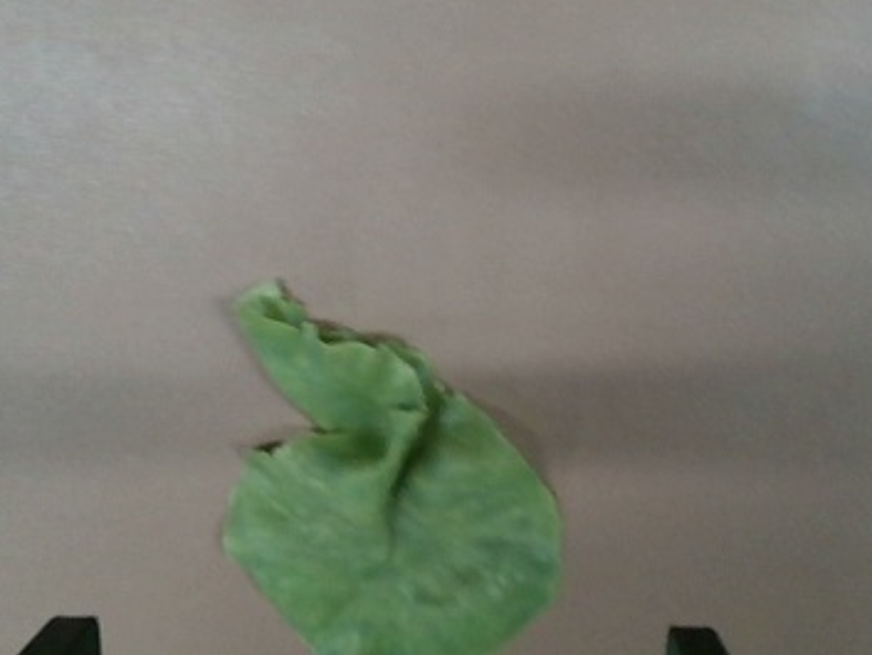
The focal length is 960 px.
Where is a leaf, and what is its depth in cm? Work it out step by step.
Pixel: (401, 535)
Edges: (257, 356), (493, 652)
Apparent span = sqrt((493 - 257)^2 + (652 - 356)^2) = 379 px
Real span ≈ 13.0 cm
Distance from the camera = focal length * real span / apparent span = 960 * 13.0 / 379 = 32.9 cm
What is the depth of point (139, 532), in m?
0.322
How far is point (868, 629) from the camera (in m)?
0.332
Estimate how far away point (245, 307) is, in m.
0.302
